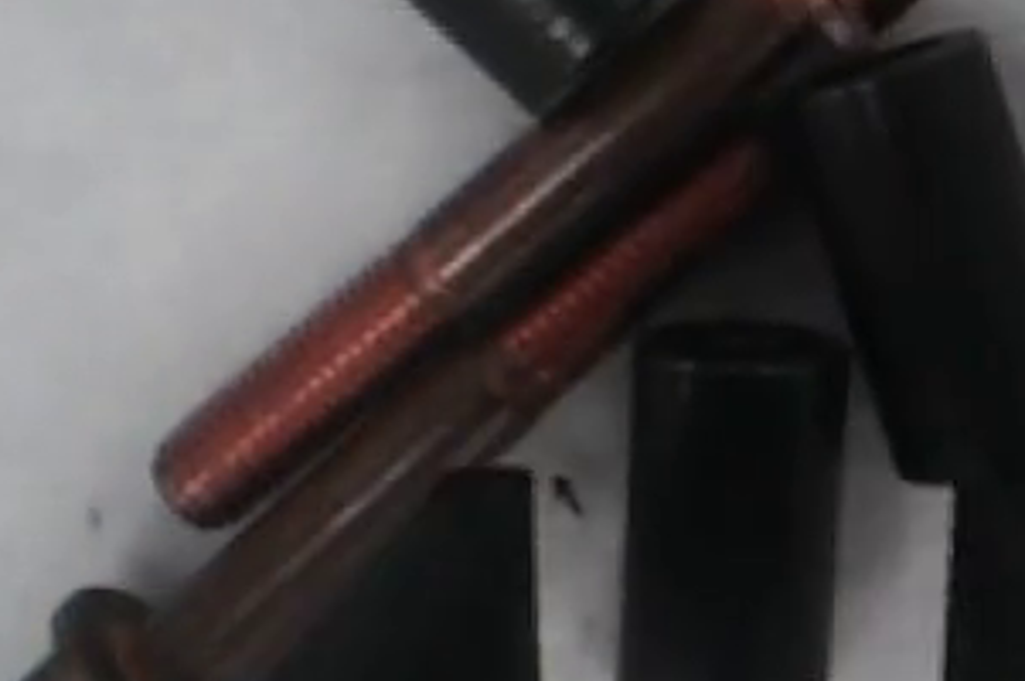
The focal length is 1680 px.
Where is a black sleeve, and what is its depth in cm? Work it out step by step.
Location: (733, 536)
Endpoints: (626, 547), (837, 557)
Span in pixels = √((837 - 626)² + (557 - 547)²) = 211 px
Physical span ≈ 1.7 cm
Depth = focal length × physical span / span in pixels = 1680 × 1.7 / 211 = 13.5 cm
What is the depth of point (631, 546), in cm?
13.5
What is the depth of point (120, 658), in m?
0.131
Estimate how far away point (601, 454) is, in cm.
14.5
